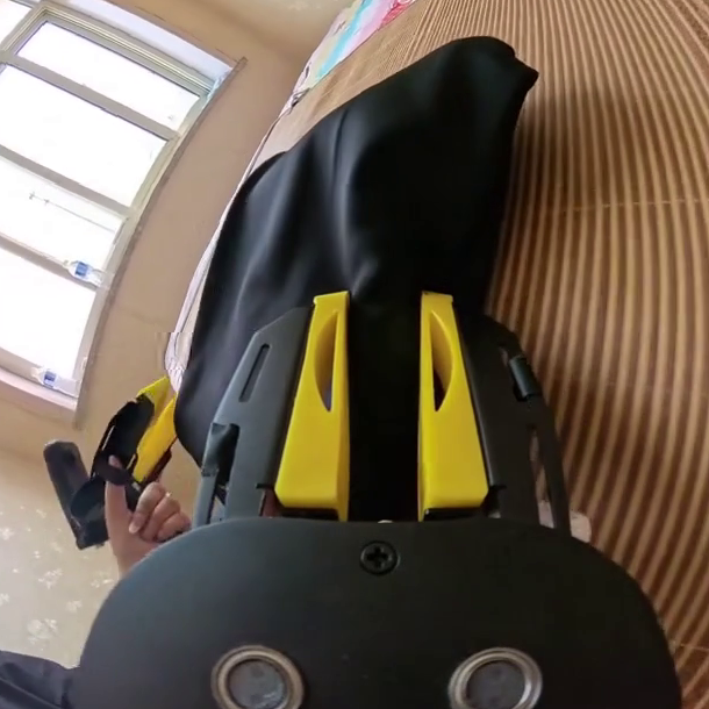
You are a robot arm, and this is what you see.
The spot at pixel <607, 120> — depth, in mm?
118
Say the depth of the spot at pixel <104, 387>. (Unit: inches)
51.2
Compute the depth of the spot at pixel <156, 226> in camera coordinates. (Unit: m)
1.318
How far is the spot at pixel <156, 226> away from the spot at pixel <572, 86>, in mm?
1662
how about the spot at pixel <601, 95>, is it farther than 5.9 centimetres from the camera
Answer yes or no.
yes
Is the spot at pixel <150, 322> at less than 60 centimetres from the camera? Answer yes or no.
no
